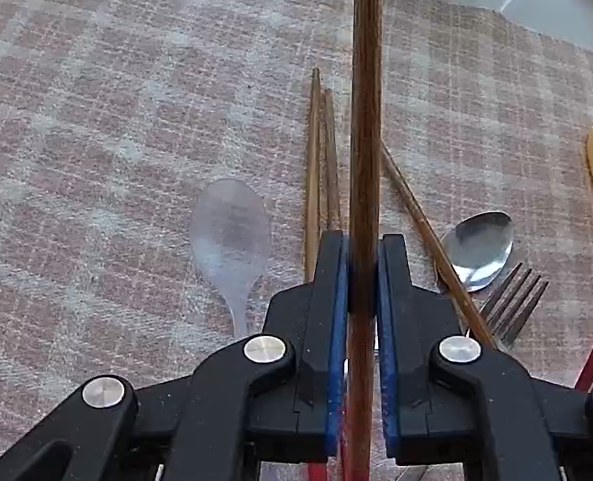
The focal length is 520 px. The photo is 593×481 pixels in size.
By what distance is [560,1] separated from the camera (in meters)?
0.385

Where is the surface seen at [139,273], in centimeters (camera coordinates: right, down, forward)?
(-6.8, 1.6, 21.9)

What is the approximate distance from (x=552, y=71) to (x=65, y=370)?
1.180ft

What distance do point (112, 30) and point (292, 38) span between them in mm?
107

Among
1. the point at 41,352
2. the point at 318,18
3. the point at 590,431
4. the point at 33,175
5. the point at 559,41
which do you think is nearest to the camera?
the point at 590,431

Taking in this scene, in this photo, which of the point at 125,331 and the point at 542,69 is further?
the point at 542,69

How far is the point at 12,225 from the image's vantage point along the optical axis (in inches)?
8.36

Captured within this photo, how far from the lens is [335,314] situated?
9.6 centimetres

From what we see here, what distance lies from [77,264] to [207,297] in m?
0.059

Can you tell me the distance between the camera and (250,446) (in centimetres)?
7.4

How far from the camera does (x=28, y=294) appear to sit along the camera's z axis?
0.668 feet

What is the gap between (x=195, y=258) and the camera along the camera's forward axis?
0.228 meters

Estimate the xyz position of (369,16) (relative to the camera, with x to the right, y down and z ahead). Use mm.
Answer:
(14, -44, 93)

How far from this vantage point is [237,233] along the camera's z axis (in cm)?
23.7

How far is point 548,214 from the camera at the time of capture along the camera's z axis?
0.279 meters

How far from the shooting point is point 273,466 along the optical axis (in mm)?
200

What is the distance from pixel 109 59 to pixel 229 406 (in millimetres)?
237

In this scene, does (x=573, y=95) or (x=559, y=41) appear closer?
(x=573, y=95)

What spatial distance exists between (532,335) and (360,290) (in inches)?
6.73

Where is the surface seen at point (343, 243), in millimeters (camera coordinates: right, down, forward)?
(11, 1, 118)

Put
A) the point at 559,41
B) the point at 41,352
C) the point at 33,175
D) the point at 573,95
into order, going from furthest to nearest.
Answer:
the point at 559,41, the point at 573,95, the point at 33,175, the point at 41,352

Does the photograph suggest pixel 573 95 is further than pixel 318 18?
Yes

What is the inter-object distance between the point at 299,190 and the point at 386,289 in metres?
0.154
